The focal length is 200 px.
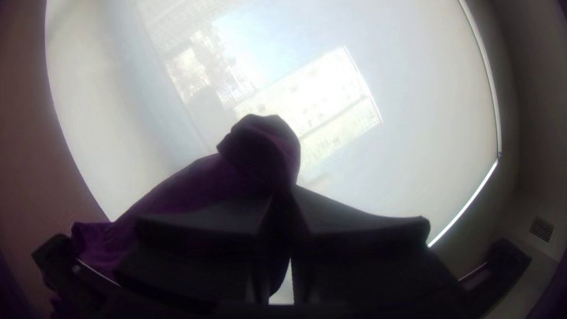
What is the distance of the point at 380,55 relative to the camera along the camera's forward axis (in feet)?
1.374

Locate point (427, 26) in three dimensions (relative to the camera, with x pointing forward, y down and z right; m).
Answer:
(0.426, -0.326, 0.427)

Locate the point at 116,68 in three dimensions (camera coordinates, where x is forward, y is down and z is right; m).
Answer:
(0.331, -0.157, -0.392)

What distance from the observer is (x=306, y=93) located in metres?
0.409

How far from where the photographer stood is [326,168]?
440 millimetres

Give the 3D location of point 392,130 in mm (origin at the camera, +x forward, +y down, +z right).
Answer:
(451, -13, 267)

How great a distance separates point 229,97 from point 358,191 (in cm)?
37.0

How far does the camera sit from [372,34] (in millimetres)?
409

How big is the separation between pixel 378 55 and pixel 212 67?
1.225ft

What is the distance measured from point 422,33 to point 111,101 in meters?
0.825

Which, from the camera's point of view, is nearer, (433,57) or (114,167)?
(114,167)

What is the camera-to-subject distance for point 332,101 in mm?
419

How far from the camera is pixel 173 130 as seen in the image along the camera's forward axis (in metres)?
0.378

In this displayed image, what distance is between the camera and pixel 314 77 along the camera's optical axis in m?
0.406

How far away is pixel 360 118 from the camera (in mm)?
434

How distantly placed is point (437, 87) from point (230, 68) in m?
0.561

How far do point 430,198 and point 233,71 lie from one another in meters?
0.679

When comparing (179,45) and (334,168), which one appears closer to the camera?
(179,45)

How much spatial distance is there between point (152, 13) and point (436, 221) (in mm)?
1067

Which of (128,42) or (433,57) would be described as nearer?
(128,42)

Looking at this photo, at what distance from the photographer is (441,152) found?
48.9cm
